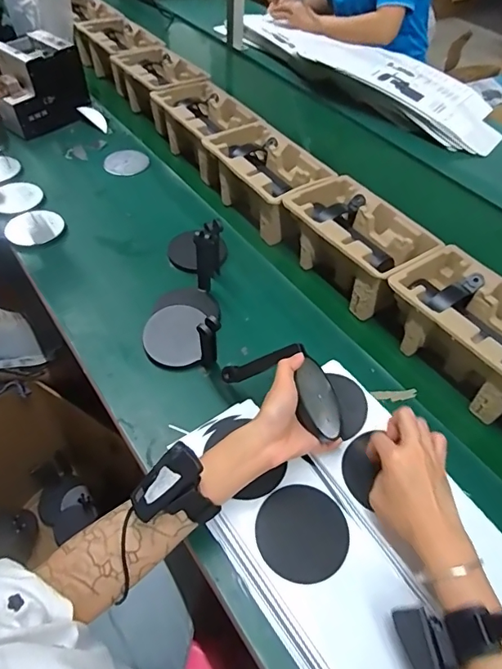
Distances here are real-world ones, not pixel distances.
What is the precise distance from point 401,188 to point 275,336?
2.492ft

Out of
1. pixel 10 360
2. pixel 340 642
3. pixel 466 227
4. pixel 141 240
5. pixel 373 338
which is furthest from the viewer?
pixel 466 227

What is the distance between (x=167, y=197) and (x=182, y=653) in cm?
74.3

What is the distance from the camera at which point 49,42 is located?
1.00 m

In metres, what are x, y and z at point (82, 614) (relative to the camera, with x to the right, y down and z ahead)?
(-0.151, 0.251, 0.410)

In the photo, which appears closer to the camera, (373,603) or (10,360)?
(373,603)

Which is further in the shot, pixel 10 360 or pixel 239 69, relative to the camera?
pixel 239 69

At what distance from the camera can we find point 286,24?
146.7 cm

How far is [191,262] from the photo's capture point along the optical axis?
76.4 centimetres

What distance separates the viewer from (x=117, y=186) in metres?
0.91

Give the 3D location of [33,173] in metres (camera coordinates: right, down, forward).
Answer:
(-0.441, -0.325, 0.923)

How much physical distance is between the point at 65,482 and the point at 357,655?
103.6 cm

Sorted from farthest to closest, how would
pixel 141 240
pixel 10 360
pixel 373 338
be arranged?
pixel 10 360
pixel 141 240
pixel 373 338

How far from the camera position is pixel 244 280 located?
0.76m

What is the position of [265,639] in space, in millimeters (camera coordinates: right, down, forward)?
(14, 293, 440)

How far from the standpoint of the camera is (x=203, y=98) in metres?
0.98

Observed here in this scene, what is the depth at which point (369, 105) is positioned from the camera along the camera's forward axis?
1190 mm

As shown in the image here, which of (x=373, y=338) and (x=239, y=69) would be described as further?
(x=239, y=69)

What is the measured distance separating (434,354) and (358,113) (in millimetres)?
841

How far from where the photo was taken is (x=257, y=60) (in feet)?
4.64

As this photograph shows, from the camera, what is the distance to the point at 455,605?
1.243 feet

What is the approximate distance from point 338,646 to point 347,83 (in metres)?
1.24

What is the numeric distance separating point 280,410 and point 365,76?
3.504ft
